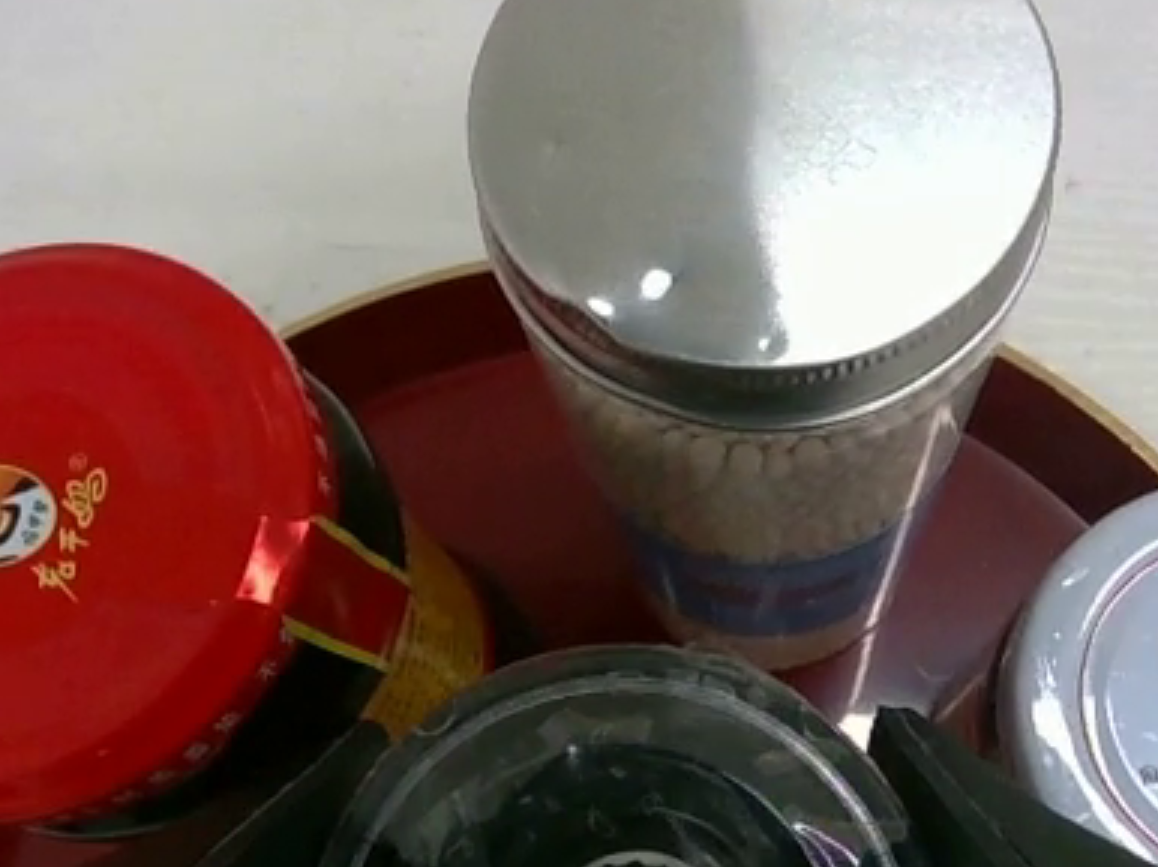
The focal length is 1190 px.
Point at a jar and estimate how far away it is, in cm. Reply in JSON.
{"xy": [766, 115], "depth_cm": 11.2}
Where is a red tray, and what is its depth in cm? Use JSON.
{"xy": [427, 355], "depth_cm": 26.5}
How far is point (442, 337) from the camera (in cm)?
26.2
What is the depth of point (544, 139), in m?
0.113
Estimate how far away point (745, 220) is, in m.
0.110
